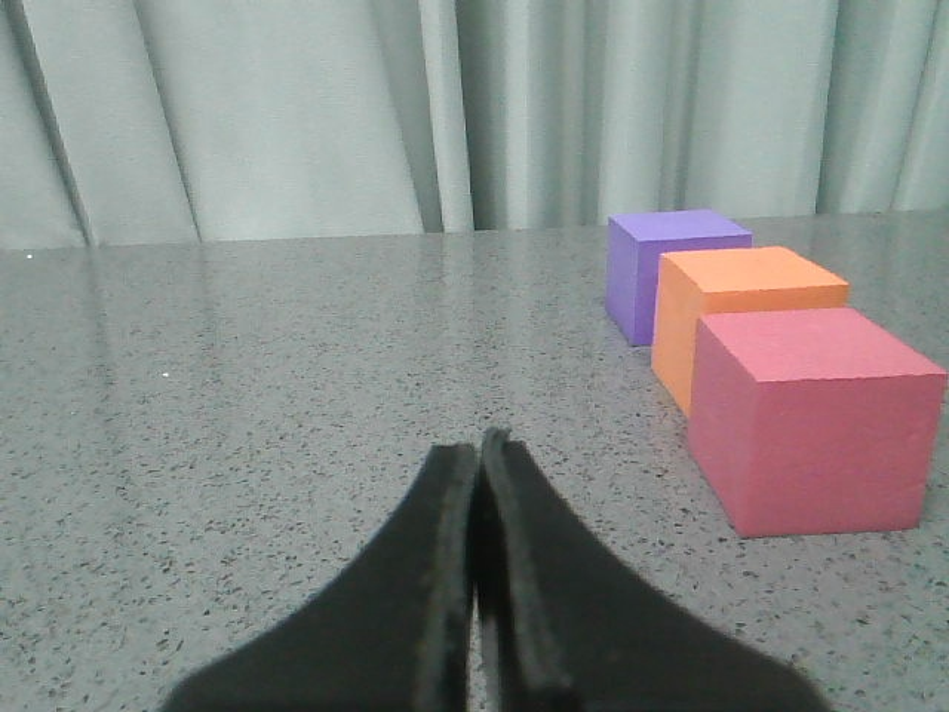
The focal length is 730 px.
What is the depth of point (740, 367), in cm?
23.7
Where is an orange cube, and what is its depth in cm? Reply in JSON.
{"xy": [752, 278], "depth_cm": 30.4}
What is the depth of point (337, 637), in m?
0.063
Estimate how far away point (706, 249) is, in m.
0.379
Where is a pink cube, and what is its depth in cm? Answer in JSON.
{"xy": [816, 422], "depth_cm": 22.9}
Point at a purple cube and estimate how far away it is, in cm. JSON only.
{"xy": [641, 236], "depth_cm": 38.2}
